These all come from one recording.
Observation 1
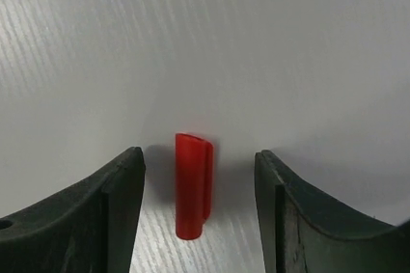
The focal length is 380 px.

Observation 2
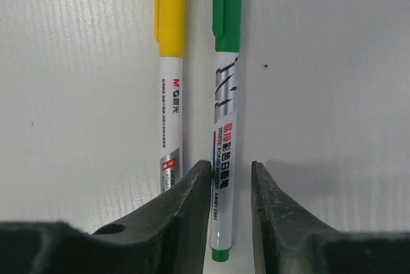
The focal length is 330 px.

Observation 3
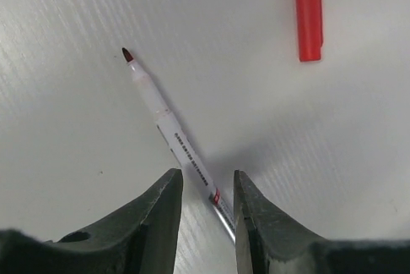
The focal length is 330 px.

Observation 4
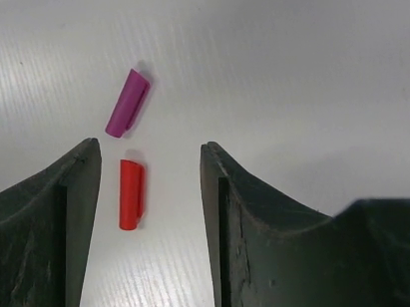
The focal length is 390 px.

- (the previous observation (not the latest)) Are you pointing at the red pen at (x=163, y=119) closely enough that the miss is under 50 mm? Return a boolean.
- True
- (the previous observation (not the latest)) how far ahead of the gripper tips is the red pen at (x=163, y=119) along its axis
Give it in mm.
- Roughly 29 mm
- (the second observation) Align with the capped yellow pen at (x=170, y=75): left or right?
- Left
